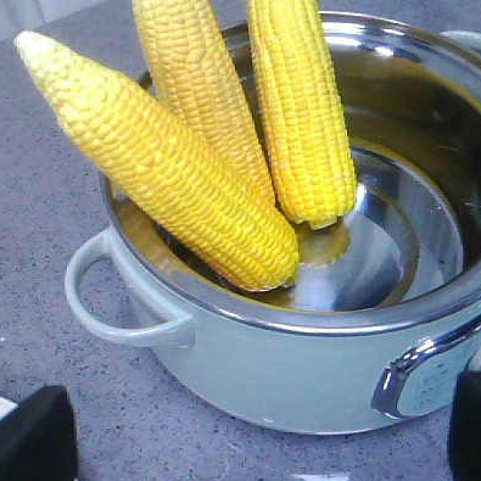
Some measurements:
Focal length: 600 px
Is the corn narrow enough for a 80 millimetres grip? Reply YES or NO.
=> YES.
Which horizontal direction must the corn itself travel to be centred in the picture?
=> Right.
State whether the corn lies to the right or left of the pot at (357, 350) as seen in the image.
=> Left.
